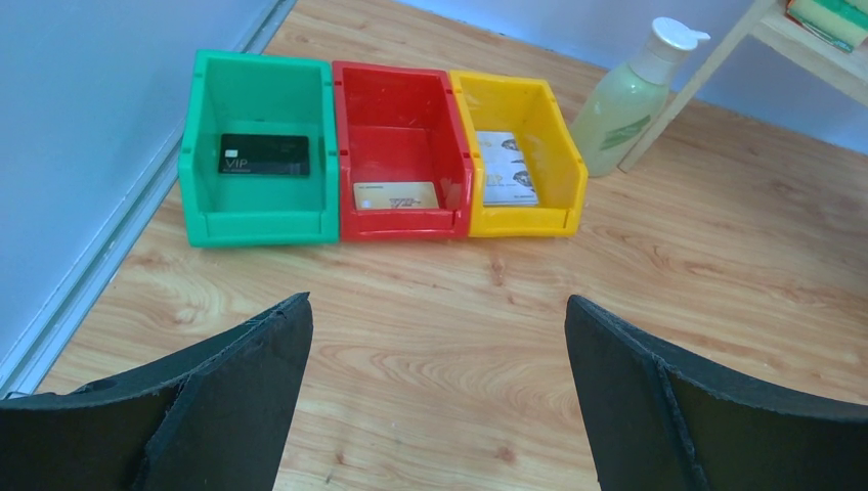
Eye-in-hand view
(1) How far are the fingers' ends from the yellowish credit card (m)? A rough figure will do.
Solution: 0.32 m
